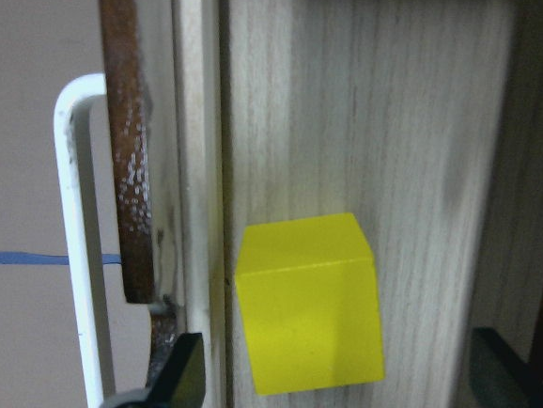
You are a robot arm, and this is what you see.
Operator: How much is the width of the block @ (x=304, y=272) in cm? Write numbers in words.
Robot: five centimetres
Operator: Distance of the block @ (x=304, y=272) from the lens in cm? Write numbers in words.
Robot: fifteen centimetres
